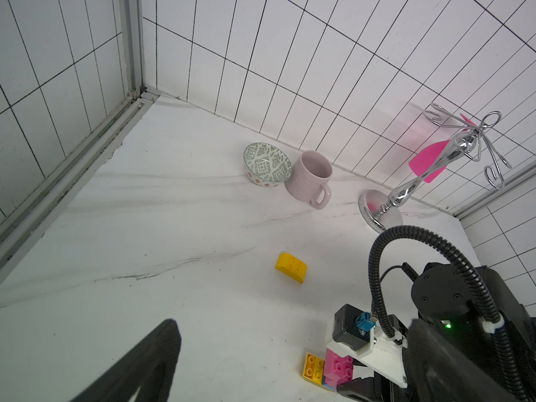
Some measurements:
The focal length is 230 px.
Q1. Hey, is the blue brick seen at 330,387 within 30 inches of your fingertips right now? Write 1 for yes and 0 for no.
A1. 1

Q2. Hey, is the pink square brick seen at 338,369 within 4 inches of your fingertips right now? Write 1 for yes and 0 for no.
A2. 0

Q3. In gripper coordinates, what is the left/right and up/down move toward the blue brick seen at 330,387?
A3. right by 2.3 inches and down by 11.1 inches

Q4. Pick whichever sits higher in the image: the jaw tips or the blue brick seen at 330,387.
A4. the jaw tips

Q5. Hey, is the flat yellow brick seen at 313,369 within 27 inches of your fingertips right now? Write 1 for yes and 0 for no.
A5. 1

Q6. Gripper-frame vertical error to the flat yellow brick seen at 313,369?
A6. down by 11.4 inches

